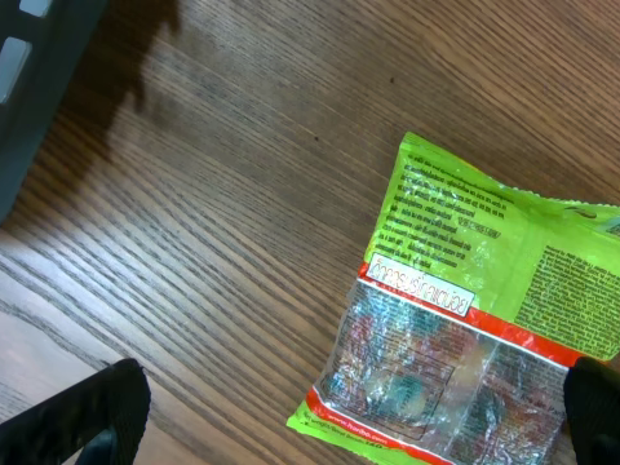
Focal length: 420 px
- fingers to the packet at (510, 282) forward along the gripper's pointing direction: 9 centimetres
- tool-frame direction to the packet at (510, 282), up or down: Down
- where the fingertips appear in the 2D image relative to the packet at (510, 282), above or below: Below
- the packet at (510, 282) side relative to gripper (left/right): Right
